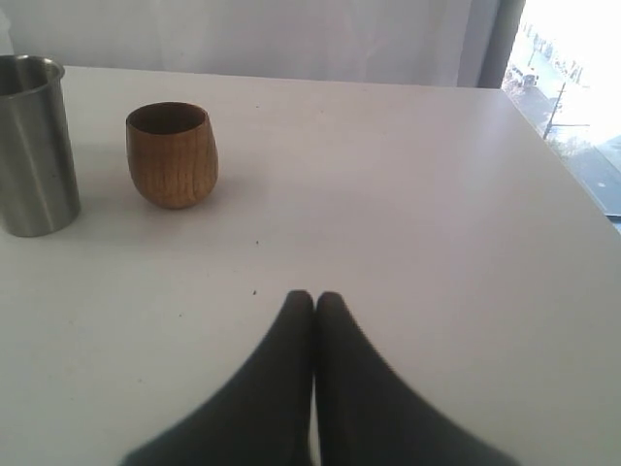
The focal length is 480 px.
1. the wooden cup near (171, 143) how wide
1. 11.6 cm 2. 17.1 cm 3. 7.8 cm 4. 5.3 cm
3
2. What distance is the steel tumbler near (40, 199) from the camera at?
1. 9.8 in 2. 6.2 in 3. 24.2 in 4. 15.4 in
4
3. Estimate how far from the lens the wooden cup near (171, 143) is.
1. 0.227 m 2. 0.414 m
2
